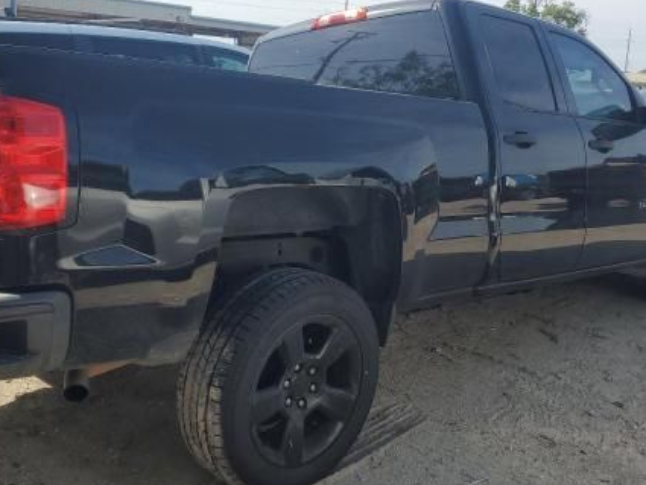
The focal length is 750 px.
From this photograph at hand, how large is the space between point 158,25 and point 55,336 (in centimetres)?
1579

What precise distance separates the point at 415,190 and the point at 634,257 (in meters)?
2.33

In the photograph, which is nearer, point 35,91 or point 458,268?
point 35,91

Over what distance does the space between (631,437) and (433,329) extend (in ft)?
5.09

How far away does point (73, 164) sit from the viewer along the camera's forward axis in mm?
2085

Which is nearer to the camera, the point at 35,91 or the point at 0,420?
the point at 35,91

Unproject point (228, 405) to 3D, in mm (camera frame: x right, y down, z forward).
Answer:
(-312, 537, 2502)

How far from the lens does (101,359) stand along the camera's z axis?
2278mm

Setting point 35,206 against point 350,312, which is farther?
point 350,312

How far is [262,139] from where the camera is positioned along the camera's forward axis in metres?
2.53

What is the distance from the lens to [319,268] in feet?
10.4

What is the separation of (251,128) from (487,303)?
3.31m

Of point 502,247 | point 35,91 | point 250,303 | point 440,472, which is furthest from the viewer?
point 502,247

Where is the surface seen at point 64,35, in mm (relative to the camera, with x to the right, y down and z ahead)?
(-2218, -1774, 6325)

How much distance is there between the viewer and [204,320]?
2.62 m

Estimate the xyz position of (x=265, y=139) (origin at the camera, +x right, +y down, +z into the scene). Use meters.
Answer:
(-0.20, -0.35, 2.54)

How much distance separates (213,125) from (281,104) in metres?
0.34

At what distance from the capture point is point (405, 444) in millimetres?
3284

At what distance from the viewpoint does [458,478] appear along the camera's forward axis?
3035 mm

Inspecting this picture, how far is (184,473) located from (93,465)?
14.7 inches

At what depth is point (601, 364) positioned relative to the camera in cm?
435

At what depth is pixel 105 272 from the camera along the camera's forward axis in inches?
86.0

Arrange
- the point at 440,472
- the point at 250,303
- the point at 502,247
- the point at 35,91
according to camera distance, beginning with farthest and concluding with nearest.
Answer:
the point at 502,247 → the point at 440,472 → the point at 250,303 → the point at 35,91
